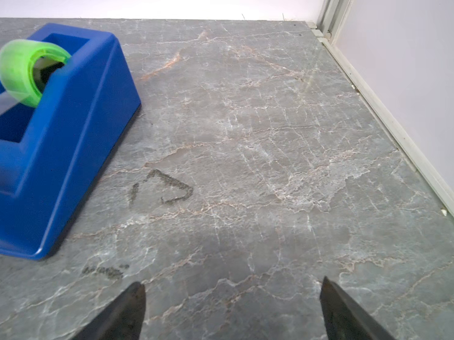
<question>How far past the fingertips, in the pointing direction, is the green roll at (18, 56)? Answer in m. Digits only.</question>
<answer>0.074</answer>
<question>How far to the left or right of where the gripper is pointing is the green roll? Answer in m. Digits only. Positive means right.</question>
<answer>-0.122</answer>
<question>How far should the fingers shift up or down, in the wrist frame, to be in line with the green roll? Answer in m. Digits only. Use signs: + is down.</question>
<answer>-0.092</answer>
